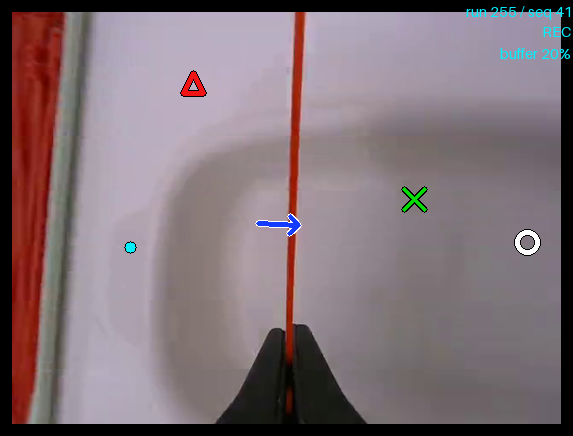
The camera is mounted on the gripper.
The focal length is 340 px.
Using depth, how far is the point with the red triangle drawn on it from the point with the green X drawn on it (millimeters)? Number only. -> 135
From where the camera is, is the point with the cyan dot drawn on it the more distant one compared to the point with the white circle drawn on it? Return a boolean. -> true
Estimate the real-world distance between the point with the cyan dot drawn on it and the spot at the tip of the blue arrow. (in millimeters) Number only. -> 110
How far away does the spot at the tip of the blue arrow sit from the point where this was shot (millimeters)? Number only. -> 164
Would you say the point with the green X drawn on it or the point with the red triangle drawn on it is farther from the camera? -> point with the red triangle drawn on it
